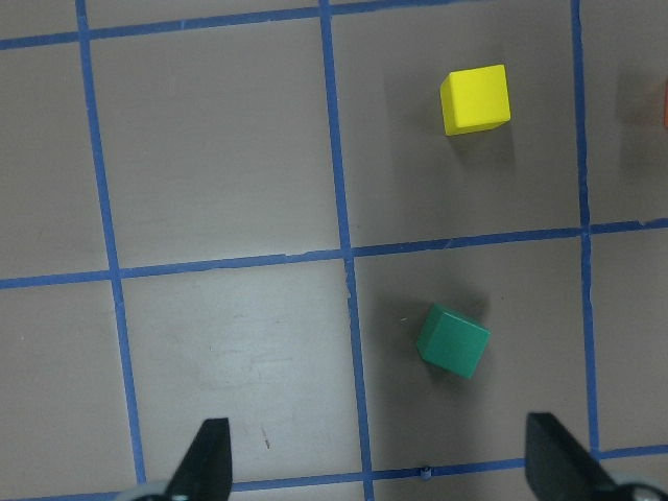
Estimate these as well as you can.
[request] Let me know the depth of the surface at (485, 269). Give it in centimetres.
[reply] 49.3 cm
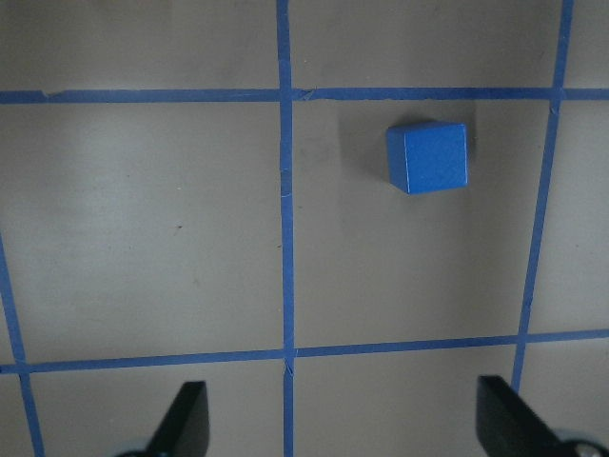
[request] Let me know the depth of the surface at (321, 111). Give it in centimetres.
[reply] 36.9 cm
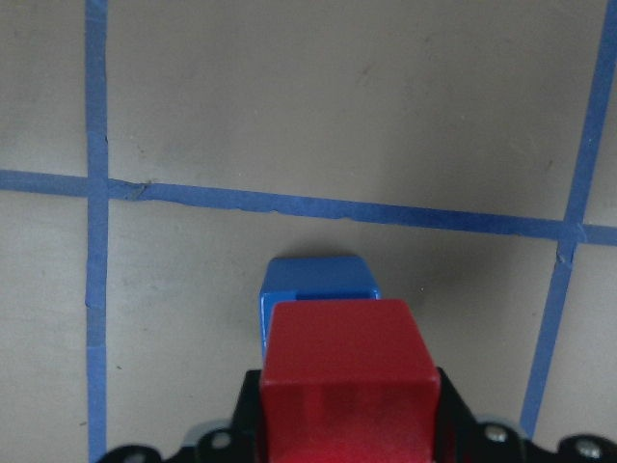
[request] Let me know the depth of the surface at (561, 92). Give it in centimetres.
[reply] 21.3 cm
